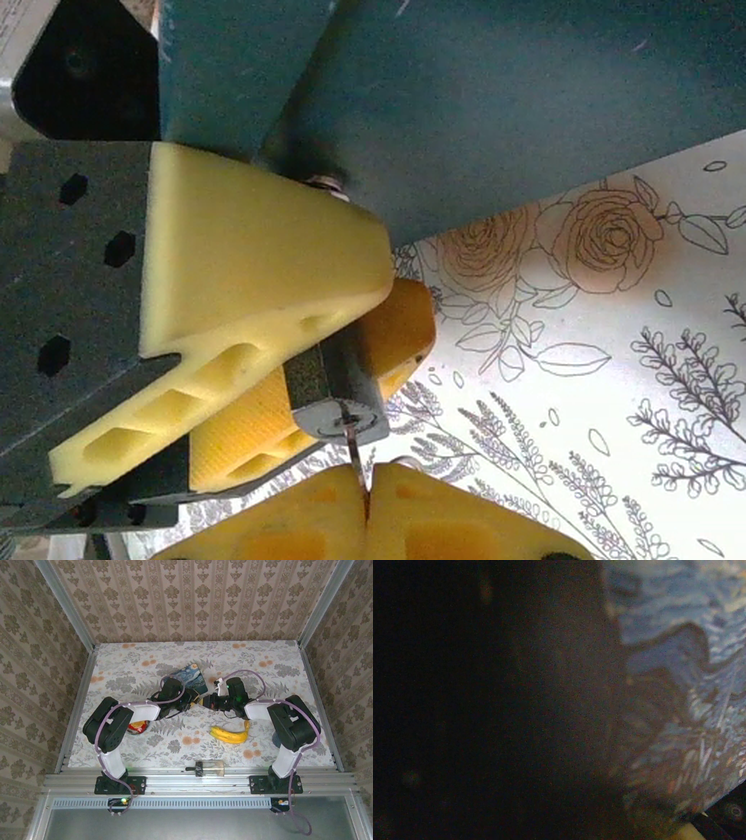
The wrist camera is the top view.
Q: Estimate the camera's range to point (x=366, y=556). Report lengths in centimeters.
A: About 6.4 cm
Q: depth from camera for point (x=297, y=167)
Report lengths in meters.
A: About 0.095 m
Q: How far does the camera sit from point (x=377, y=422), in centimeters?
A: About 9.8 cm
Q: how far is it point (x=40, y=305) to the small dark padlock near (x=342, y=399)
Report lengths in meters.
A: About 0.047 m
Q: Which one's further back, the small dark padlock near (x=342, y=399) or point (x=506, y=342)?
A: Point (x=506, y=342)
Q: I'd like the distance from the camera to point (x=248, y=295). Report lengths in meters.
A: About 0.078 m
